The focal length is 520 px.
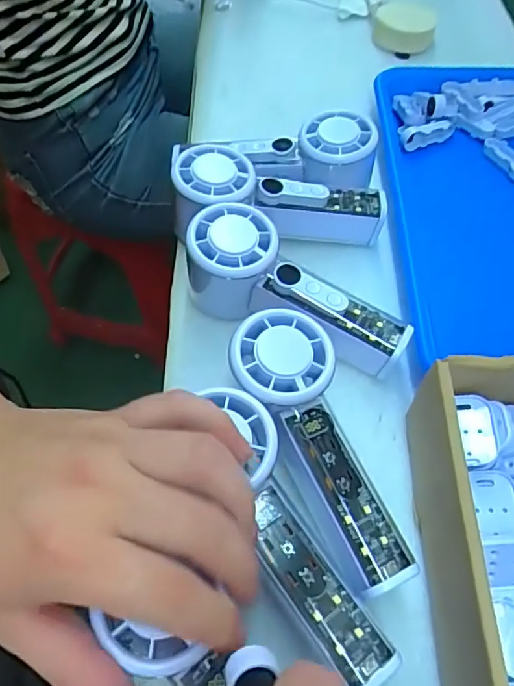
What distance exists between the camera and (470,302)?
532 mm

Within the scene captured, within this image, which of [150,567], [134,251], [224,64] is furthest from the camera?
[134,251]

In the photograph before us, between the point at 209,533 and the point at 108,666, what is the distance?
0.214ft

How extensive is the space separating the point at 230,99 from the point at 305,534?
2.262 ft

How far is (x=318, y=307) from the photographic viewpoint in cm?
31.7

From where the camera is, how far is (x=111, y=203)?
738mm

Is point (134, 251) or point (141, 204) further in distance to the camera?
point (134, 251)

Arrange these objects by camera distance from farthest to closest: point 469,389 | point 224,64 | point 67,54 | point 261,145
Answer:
point 224,64
point 67,54
point 261,145
point 469,389

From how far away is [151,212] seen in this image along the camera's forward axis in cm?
75.4

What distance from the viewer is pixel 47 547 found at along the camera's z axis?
0.17 meters

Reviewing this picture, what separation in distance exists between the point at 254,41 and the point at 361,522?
616 mm

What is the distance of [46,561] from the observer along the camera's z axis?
17.3cm

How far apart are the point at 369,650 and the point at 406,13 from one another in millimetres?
617

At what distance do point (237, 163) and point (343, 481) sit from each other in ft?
0.74

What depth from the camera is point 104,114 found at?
68.6cm

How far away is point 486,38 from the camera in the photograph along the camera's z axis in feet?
2.93

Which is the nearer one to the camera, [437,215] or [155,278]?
[437,215]

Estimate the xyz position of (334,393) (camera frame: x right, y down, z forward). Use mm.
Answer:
(50, 33, 333)

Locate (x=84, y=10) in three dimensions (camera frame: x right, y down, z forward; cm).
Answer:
(-20.5, -39.3, 61.0)

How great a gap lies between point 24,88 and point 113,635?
637 millimetres

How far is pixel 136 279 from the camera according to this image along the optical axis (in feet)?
3.01

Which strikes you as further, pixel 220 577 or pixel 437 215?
pixel 437 215

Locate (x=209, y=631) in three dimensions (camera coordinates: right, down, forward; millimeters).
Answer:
(-18, 108, 193)
